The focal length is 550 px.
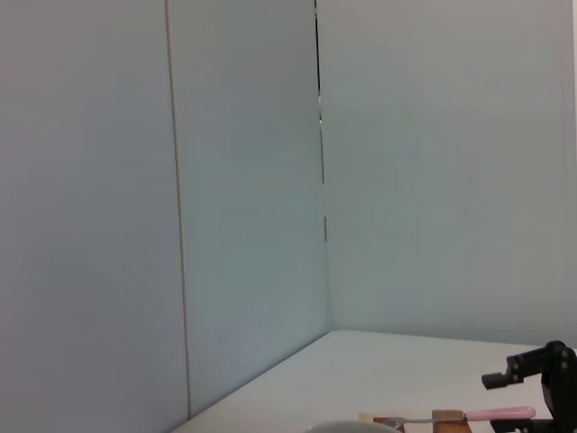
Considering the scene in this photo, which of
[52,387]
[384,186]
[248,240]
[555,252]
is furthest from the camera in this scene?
[384,186]

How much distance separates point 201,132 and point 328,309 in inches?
18.66

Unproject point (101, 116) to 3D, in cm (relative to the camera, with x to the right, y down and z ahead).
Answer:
(-17.2, -9.7, 52.5)

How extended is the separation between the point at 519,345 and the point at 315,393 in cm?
35.5

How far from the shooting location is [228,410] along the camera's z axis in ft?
2.161

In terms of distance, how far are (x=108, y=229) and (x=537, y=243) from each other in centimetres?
65.4

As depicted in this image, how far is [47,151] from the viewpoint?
469 mm

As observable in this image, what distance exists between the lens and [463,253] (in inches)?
35.75

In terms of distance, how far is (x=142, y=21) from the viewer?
57.9cm

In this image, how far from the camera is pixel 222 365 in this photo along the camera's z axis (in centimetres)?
69.6

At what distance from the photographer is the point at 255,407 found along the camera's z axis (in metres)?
0.664

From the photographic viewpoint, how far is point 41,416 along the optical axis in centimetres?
45.7

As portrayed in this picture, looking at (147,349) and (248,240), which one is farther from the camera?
(248,240)

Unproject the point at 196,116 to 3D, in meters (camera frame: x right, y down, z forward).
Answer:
(-0.103, -0.122, 0.660)

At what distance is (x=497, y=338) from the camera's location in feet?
2.938

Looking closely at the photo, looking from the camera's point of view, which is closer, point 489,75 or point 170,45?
point 170,45

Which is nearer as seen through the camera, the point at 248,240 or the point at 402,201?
the point at 248,240

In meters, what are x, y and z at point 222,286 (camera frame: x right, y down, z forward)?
(-0.077, 0.086, 0.701)

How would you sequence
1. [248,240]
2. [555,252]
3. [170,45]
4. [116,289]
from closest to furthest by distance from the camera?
[116,289] < [170,45] < [248,240] < [555,252]

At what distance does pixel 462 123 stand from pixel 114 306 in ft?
2.053

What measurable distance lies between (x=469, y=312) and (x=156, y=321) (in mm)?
550

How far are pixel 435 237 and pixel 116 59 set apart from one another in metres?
0.598

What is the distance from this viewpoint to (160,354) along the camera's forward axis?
593 mm
